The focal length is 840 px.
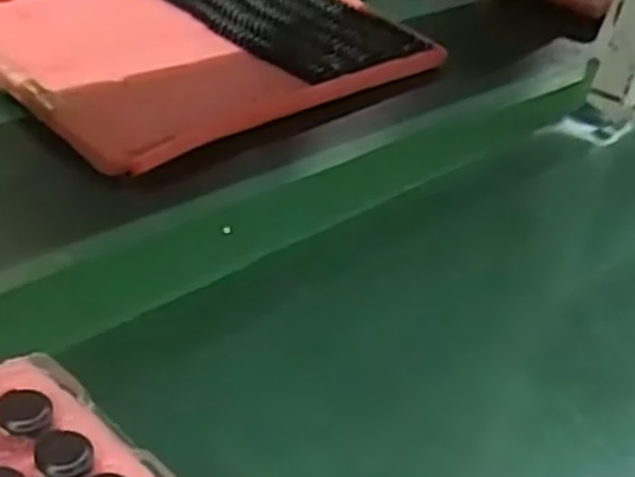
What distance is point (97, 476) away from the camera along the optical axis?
0.41 metres

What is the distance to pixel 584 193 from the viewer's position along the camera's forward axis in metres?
0.84

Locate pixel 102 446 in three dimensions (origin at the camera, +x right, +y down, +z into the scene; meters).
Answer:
(-0.111, 0.107, 0.425)

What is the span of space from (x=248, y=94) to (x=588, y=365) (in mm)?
430

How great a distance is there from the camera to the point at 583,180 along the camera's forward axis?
33.84 inches

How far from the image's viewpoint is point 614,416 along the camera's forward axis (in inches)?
22.59

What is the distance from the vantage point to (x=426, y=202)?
0.77m

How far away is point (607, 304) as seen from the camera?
684 millimetres

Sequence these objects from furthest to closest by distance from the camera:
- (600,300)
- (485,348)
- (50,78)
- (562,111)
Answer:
(562,111), (50,78), (600,300), (485,348)

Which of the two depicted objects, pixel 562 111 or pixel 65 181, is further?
pixel 562 111

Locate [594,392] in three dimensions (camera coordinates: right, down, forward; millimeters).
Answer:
(188, 105, 593)

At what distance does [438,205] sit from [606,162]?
24.1cm

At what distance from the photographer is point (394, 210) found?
0.75 metres

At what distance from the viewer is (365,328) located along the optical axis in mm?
612

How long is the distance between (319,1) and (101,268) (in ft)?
1.89

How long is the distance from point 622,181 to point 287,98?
1.137 feet

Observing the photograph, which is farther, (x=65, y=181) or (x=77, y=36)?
(x=77, y=36)

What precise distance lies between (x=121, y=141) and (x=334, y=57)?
30.3 cm

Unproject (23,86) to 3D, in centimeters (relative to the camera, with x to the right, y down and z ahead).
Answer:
(-27.3, -14.0, 76.4)

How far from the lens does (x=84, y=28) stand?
3.038 ft

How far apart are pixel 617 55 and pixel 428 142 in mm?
225

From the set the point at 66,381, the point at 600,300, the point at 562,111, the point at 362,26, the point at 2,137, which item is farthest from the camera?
the point at 362,26
